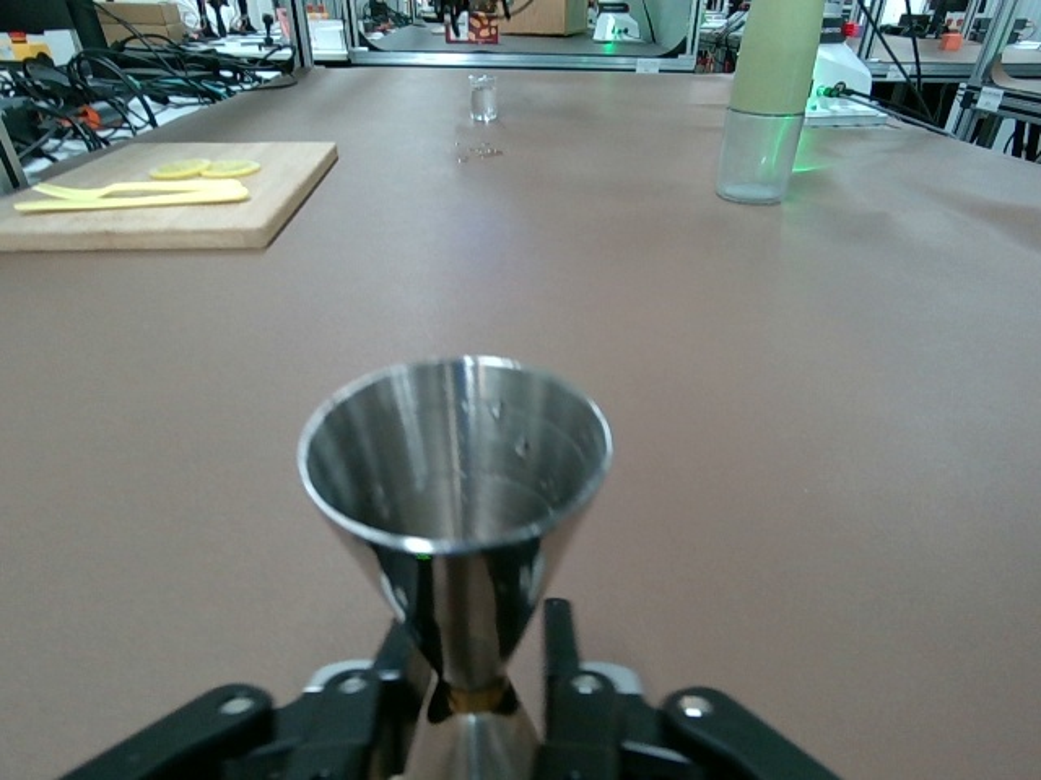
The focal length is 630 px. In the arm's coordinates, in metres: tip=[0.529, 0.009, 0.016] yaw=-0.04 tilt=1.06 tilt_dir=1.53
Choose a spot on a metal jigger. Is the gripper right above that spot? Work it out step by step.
Metal jigger: pixel (452, 472)
Where the gripper would land: (486, 635)
Gap right in the picture ~ -0.005 m
Gap up in the picture ~ -0.002 m
Picture right, in the arm's axes = (cos(yaw), sin(yaw)) = (cos(-0.04), sin(-0.04)) = (0.999, -0.040)
Picture up, in the arm's axes = (-sin(yaw), cos(yaw)) = (0.040, 0.999)
Move = gap right * picture right + gap up * picture up = -0.005 * (0.999, -0.040) + (-0.002) * (0.040, 0.999) = (-0.005, -0.002) m
New position = tip + move = (0.529, 0.009) + (-0.005, -0.002) = (0.524, 0.007) m
Length of the move = sqrt((-0.005)**2 + (-0.002)**2) = 0.005 m
Lined up (within 0.02 m)? 0.005 < 0.02, so yes
